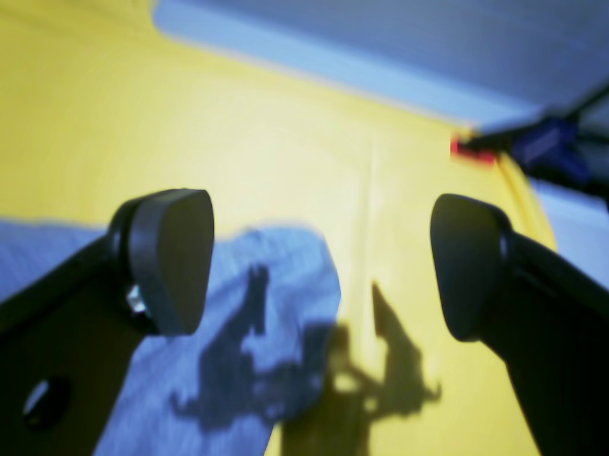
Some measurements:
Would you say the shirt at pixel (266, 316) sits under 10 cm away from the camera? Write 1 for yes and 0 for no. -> 0
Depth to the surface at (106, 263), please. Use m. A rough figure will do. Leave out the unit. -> 0.07
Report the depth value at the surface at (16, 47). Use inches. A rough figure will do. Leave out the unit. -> 14
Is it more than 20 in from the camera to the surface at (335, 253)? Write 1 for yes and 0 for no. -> 0
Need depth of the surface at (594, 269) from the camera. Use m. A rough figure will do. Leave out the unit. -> 0.38
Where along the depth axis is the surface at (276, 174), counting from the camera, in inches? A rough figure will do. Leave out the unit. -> 14
